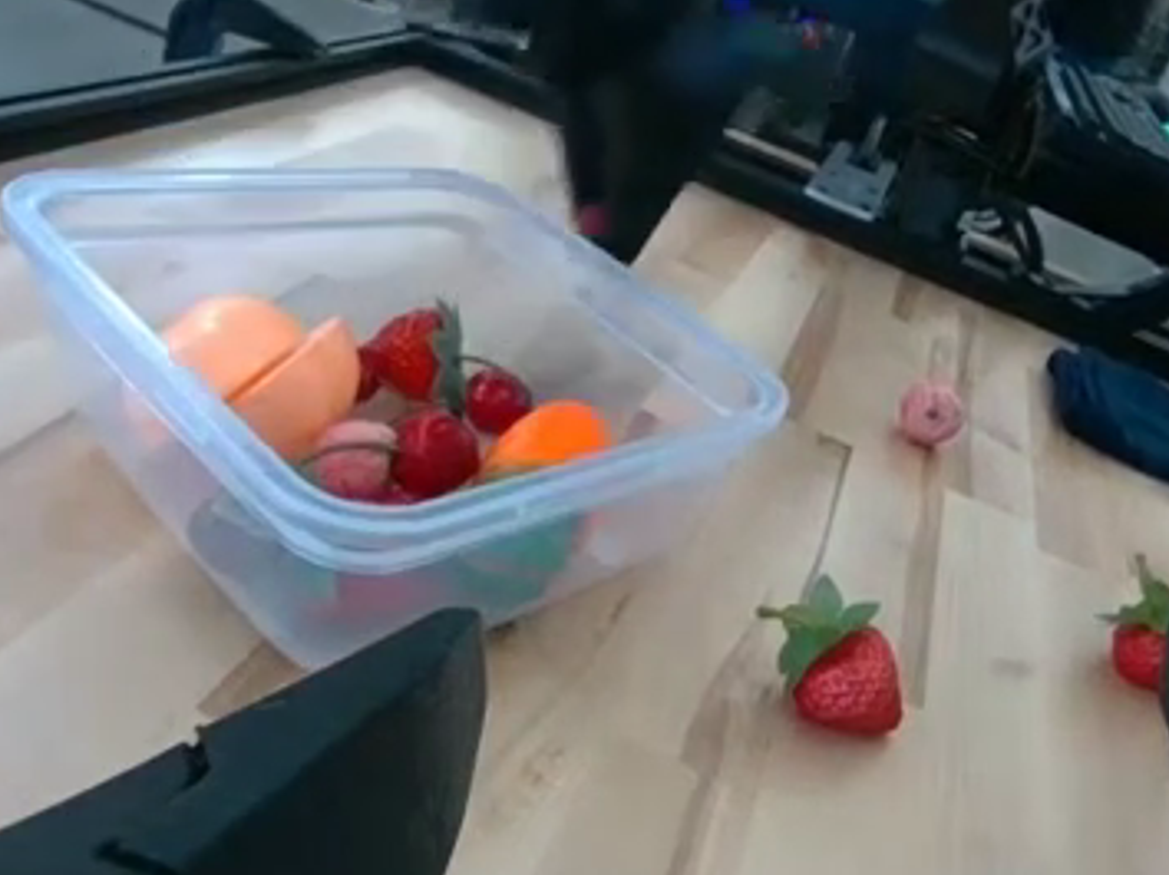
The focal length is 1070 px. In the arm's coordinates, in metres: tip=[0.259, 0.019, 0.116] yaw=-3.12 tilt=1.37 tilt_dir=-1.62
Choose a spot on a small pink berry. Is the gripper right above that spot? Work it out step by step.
Small pink berry: at (932, 411)
Spot straight below the gripper: below the picture
Offset right in the picture: about 0.133 m
Offset up in the picture: about 0.357 m
Picture right, in the arm's axes = (cos(yaw), sin(yaw)) = (cos(-3.12), sin(-3.12)) = (-1.000, -0.022)
Picture up, in the arm's axes = (-sin(yaw), cos(yaw)) = (0.022, -1.000)
Move = offset right * picture right + offset up * picture up = 0.133 * (-1.000, -0.022) + 0.357 * (0.022, -1.000) = (-0.125, -0.360) m
New position = tip + move = (0.259, 0.019) + (-0.125, -0.360) = (0.134, -0.341) m
Distance to move = sqrt((-0.125)^2 + (-0.360)^2) = 0.381 m
Lined up (within 0.02 m)? 0.381 >= 0.02, so no
